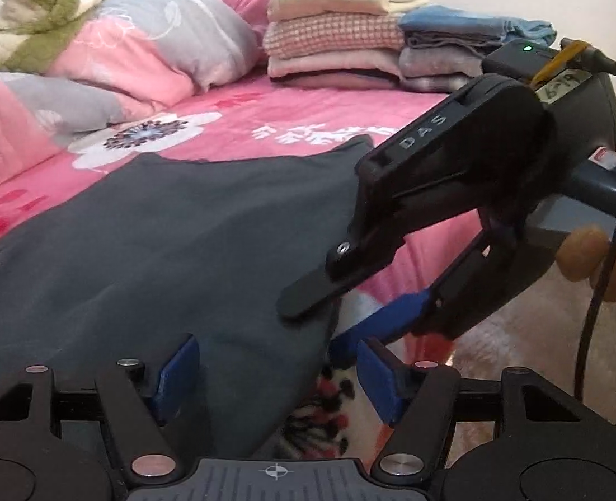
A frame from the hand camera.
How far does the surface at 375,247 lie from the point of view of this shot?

16.9 cm

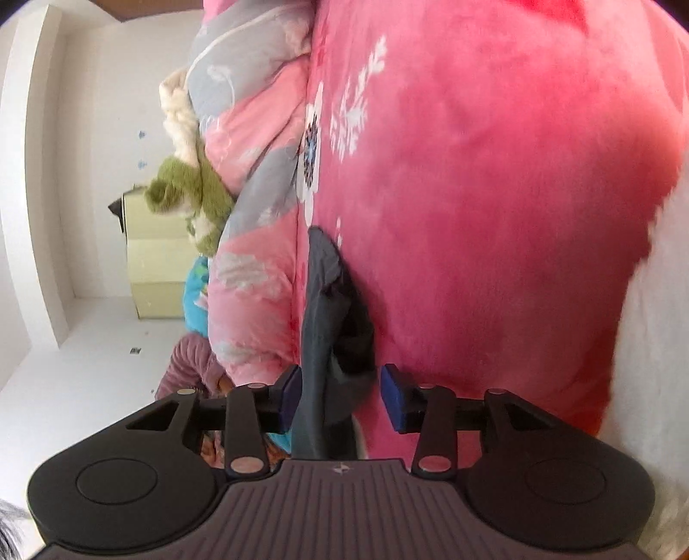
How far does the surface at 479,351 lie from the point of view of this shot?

10.8 cm

